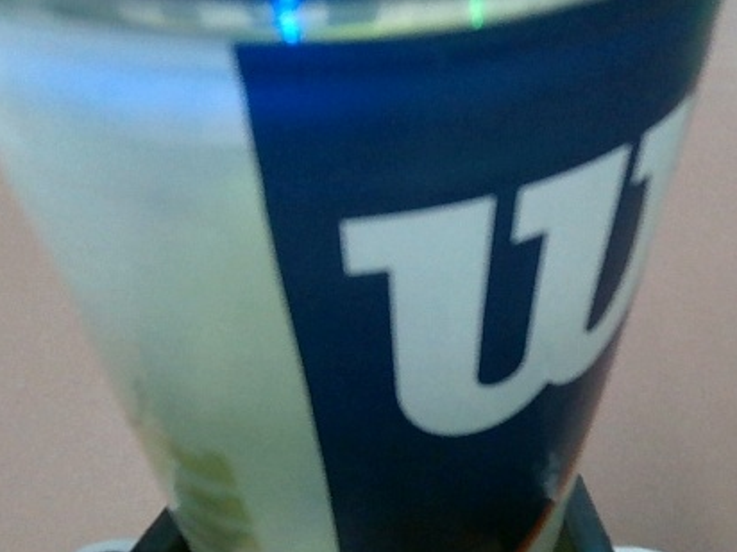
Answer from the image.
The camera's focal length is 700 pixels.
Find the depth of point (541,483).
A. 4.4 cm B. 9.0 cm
B
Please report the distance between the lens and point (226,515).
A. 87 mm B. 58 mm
A
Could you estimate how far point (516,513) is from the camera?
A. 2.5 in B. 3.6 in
B
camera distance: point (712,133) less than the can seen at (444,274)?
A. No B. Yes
A
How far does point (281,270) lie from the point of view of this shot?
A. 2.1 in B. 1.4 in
A
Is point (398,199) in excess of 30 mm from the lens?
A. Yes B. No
A
